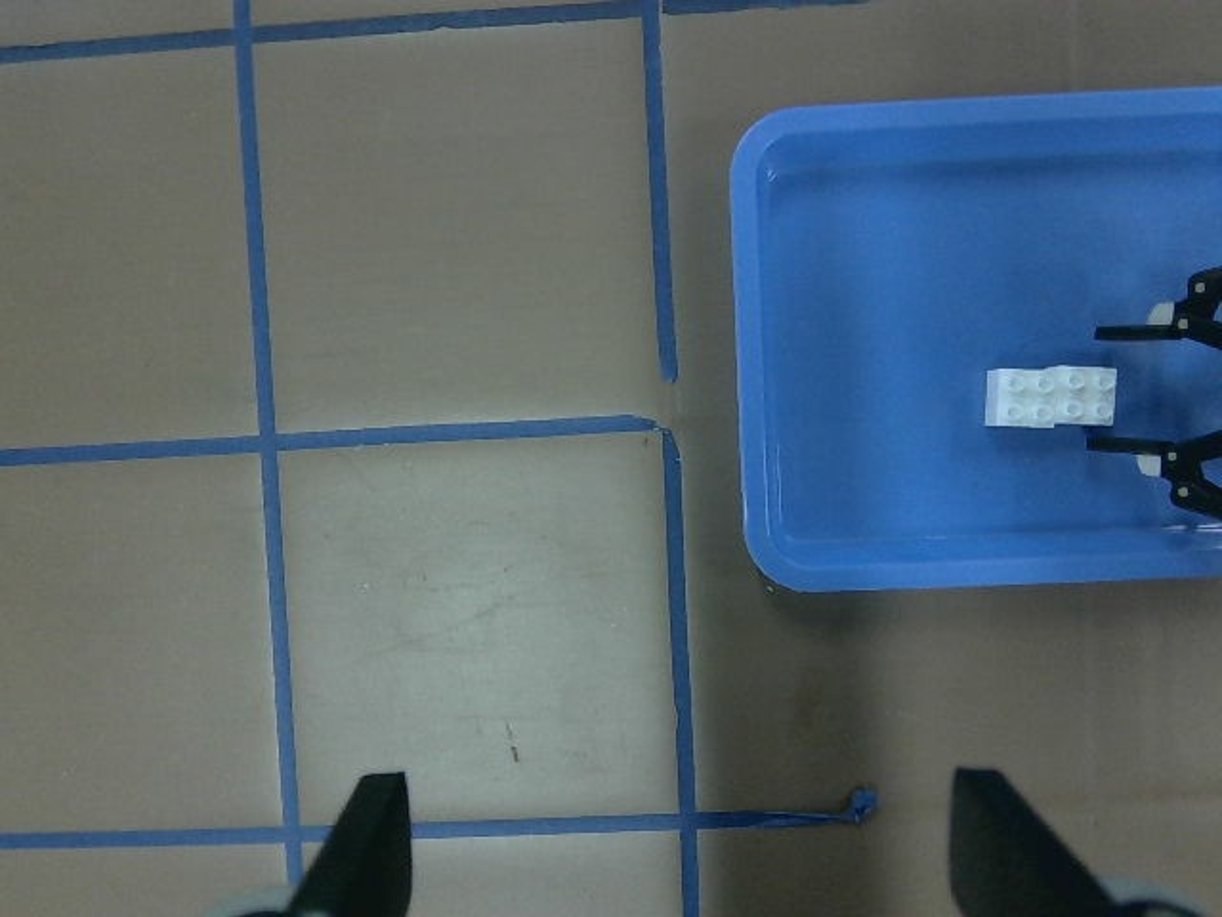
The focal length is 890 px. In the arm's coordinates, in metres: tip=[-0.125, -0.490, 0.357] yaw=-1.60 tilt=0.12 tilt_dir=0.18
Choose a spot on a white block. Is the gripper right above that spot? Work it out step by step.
White block: at (1051, 396)
Where the gripper would land: (658, 560)
Offset right in the picture ~ 0.220 m
Offset up in the picture ~ 0.091 m
Picture right, in the arm's axes = (cos(yaw), sin(yaw)) = (cos(-1.60), sin(-1.60)) = (-0.029, -1.000)
Picture up, in the arm's axes = (-sin(yaw), cos(yaw)) = (1.000, -0.029)
Move = offset right * picture right + offset up * picture up = 0.220 * (-0.029, -1.000) + 0.091 * (1.000, -0.029) = (0.085, -0.223) m
New position = tip + move = (-0.125, -0.490) + (0.085, -0.223) = (-0.040, -0.713) m
Length of the move = sqrt(0.085**2 + (-0.223)**2) = 0.239 m
Lined up (within 0.02 m)? 0.239 >= 0.02, so no
